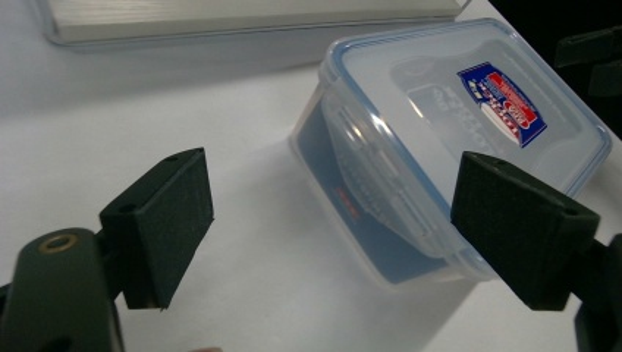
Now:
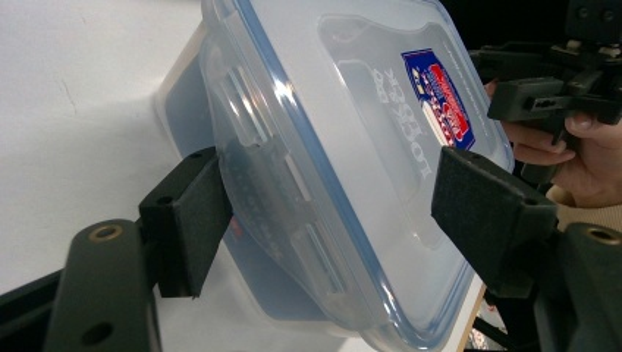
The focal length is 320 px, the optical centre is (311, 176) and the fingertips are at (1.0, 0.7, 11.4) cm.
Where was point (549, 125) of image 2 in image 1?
out of view
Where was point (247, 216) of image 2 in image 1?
[360, 200]
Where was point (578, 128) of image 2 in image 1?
out of view
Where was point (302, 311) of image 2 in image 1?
[416, 269]
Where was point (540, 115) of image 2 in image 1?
out of view
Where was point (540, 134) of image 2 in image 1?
out of view
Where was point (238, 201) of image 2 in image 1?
[354, 190]
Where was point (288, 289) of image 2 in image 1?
[400, 250]
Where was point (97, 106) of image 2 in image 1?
[259, 149]
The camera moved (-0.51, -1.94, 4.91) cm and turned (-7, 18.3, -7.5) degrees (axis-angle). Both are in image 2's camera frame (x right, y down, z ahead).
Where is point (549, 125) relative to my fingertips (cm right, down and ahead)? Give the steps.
Match in image 1: out of view, so can't triangulate
Estimated depth ~ 22.9 cm
Right of the camera ~ 17.3 cm
Down from the camera ~ -3.7 cm
Offset = (right, down, depth) - fingertips = (17.3, -3.7, 22.9) - (1.0, 0.7, 11.4) = (16.3, -4.4, 11.5) cm
Would the fingertips close on that exact spot? no
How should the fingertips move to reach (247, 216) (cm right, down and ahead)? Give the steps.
Match in image 1: (360, 200)
Lens distortion: small
Without the rotation = (360, 200) rotated by (7, -18.3, 7.5) degrees = (256, 160)
Disparity in y = 160 - 216 = -56 px
Pixels from centre = 160 - 176 = -16 px
Depth = (focal length * move down - pixels from centre * move ahead) / disparity = (320 * (-1.94) - (-16) * 4.91) / (-56) = (-620.8 - (-78.56)) / (-56) = -542.24 / (-56) = 9.7 cm
Right of the camera = (x - centre x) * depth / focal length = (247 - 311) * 9.7 / 320 = -1.9 cm
Down from the camera = (y - centre y) * depth / focal length = (216 - 176) * 9.7 / 320 = 1.2 cm
Offset = (right, down, depth) - fingertips = (-1.9, 1.2, 9.7) - (1.0, 0.7, 11.4) = (-2.9, 0.5, -1.7) cm
Would the fingertips close on that exact spot? maybe
